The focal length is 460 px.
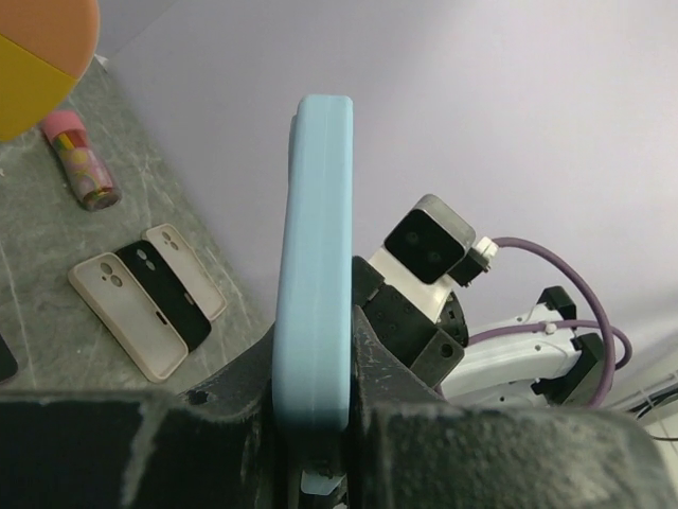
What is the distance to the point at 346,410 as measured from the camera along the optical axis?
0.071m

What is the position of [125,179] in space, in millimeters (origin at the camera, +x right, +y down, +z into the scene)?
(-306, -107, 660)

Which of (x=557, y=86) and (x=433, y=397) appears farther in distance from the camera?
(x=557, y=86)

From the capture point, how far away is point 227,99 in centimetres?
82.2

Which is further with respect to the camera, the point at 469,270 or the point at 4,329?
the point at 4,329

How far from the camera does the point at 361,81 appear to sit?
2.556ft

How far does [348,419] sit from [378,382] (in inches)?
0.51

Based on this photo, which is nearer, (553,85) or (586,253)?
(553,85)

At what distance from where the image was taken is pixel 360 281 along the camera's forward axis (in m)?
0.260

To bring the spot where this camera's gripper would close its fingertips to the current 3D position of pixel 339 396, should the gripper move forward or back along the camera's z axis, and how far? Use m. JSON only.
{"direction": "back", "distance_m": 0.079}

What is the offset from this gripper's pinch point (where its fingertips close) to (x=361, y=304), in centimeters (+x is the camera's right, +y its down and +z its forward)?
(1.6, 1.0, 11.2)

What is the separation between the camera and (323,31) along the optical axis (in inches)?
30.57

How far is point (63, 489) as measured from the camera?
31 mm

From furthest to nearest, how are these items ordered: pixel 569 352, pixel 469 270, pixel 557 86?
pixel 557 86 → pixel 569 352 → pixel 469 270

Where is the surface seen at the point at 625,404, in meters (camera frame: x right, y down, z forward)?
(0.490, 0.256, 0.764)

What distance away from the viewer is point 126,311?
50.9 centimetres

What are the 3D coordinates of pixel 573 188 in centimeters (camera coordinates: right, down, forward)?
(40.1, -11.3, 77.1)

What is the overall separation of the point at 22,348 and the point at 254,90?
576mm

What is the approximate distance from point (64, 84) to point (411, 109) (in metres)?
0.557

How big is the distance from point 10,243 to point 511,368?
0.484m

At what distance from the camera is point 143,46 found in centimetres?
83.6

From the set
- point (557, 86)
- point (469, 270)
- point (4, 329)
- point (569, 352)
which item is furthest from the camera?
point (557, 86)

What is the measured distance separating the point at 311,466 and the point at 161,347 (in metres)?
0.489

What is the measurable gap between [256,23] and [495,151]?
18.31 inches

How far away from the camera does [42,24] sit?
0.299m

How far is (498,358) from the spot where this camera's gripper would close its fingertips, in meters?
0.318

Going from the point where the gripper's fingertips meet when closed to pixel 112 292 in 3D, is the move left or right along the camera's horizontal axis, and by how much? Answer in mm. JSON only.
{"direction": "left", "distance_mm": 246}
